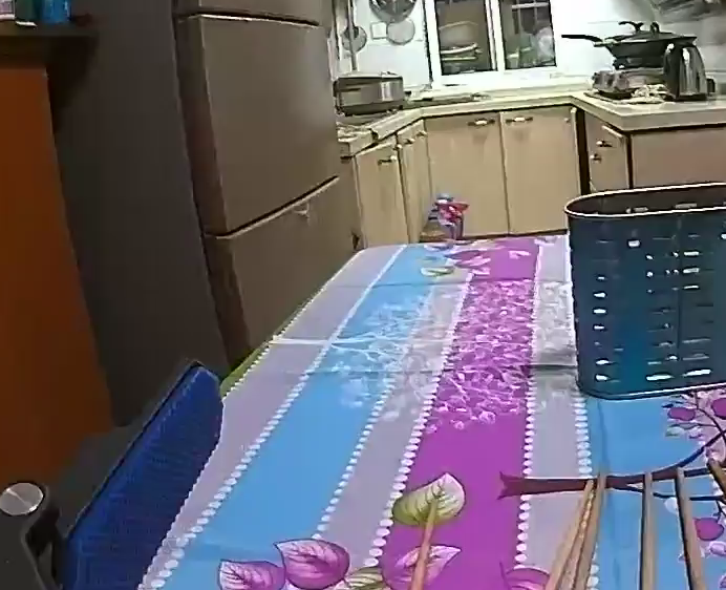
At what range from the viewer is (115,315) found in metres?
1.140

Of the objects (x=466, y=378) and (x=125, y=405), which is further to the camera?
(x=125, y=405)

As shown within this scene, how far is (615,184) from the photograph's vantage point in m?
1.979

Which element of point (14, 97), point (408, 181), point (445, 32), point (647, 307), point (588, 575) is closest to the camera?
point (588, 575)

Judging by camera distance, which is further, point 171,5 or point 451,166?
point 451,166

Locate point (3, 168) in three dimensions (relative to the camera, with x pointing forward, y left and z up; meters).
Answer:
(0.841, 0.540, 0.157)

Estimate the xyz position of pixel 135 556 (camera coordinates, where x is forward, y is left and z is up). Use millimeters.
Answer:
(90, 36, -41)

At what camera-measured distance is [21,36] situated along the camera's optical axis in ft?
2.627

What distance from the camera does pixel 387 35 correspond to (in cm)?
352.1

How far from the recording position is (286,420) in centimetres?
50.9

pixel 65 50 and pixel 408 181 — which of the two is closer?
pixel 65 50

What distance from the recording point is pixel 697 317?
0.415 meters

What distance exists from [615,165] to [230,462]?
1.803 metres

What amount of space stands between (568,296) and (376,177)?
1570 millimetres

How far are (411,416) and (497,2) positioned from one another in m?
3.542

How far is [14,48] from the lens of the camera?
0.830 m

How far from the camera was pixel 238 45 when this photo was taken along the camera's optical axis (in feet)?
3.352

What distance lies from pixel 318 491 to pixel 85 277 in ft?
2.902

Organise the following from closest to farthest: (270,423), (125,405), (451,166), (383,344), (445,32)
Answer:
(270,423) → (383,344) → (125,405) → (451,166) → (445,32)

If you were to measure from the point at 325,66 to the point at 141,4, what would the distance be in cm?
54.2

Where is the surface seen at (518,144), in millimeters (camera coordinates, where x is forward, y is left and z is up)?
(3161, -790, 762)

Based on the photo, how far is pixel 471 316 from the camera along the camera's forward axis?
2.138 feet

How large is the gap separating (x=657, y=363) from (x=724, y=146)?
1537 millimetres
